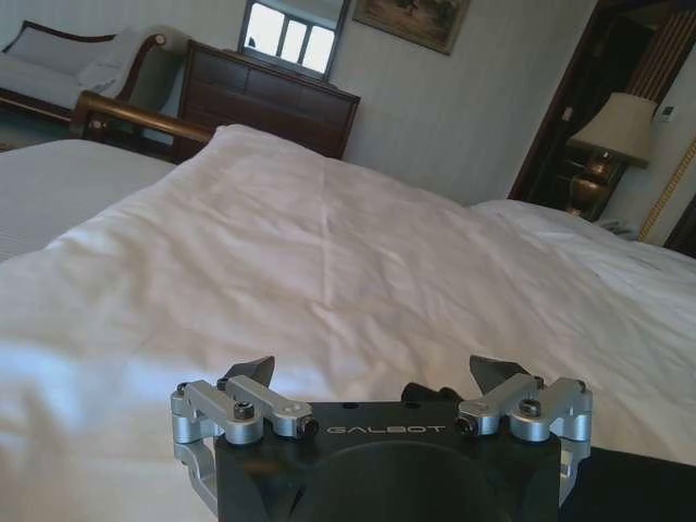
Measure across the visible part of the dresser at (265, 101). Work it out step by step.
True span ≈ 113.6 cm
Edges: (184, 79), (352, 125)
Span in the image = √((352 - 184)² + (125 - 79)²) = 174 px
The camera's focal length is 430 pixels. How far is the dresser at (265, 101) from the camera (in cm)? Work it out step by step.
Distance from the camera = focal length · true span / span in the image = 430 · 113.6 / 174 = 280.7 cm
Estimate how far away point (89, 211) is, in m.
0.914
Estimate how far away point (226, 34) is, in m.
3.101
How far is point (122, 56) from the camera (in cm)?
258.6
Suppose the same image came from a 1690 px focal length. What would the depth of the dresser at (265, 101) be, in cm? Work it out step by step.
Distance from the camera = focal length · true span / span in the image = 1690 · 113.6 / 174 = 1103.4 cm
